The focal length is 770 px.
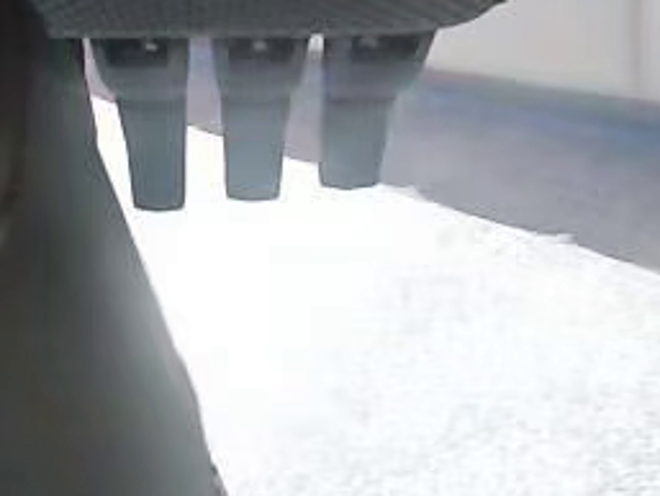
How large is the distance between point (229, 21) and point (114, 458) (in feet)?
0.141

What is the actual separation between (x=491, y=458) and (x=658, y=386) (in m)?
0.125

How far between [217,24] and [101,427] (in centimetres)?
4.1

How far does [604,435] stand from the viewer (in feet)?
1.908

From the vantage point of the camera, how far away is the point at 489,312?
695mm

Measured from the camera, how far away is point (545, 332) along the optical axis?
66.0 cm

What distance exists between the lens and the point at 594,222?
2.433ft

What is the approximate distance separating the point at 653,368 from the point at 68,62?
61.0cm

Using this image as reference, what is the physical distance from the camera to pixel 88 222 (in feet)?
0.191

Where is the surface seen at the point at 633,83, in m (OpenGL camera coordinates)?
(0.256, 0.143, -0.726)

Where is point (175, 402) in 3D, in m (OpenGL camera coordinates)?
(-0.014, -0.014, -0.069)

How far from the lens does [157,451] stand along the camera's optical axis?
66 millimetres

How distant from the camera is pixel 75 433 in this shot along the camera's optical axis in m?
0.059

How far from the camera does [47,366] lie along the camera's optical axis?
0.183ft

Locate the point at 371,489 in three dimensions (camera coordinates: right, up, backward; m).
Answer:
(0.029, -0.182, -0.598)

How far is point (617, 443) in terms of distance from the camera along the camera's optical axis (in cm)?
57.3
